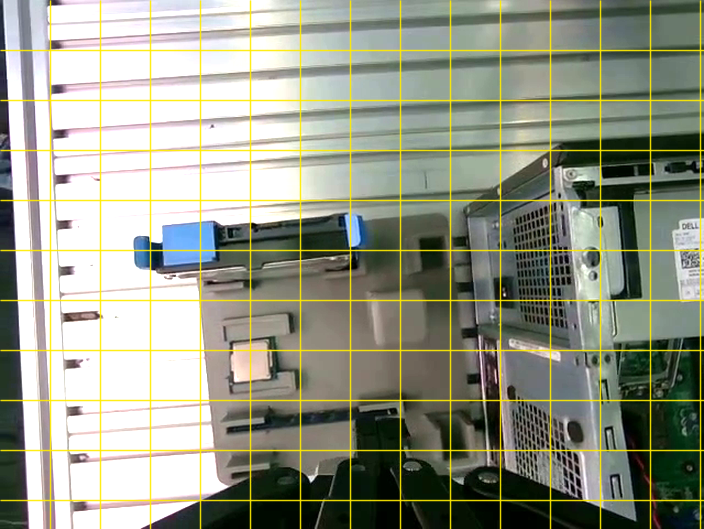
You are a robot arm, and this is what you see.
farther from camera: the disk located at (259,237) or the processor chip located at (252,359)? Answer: the processor chip
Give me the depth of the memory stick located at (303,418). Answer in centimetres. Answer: 35.7 centimetres
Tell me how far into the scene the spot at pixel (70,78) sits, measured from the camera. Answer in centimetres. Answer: 38.1 centimetres
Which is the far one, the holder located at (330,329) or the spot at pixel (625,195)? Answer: the holder located at (330,329)
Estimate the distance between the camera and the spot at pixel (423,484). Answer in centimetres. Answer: 10.3 centimetres
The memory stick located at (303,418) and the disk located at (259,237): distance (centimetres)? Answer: 19.3 centimetres
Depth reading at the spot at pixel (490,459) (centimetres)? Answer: 36.0 centimetres
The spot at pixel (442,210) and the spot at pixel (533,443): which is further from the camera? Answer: the spot at pixel (442,210)
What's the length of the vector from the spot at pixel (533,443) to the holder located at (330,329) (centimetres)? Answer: 17.3 centimetres
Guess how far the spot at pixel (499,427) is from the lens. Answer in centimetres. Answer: 33.3 centimetres
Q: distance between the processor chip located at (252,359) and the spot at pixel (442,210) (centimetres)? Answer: 20.5 centimetres
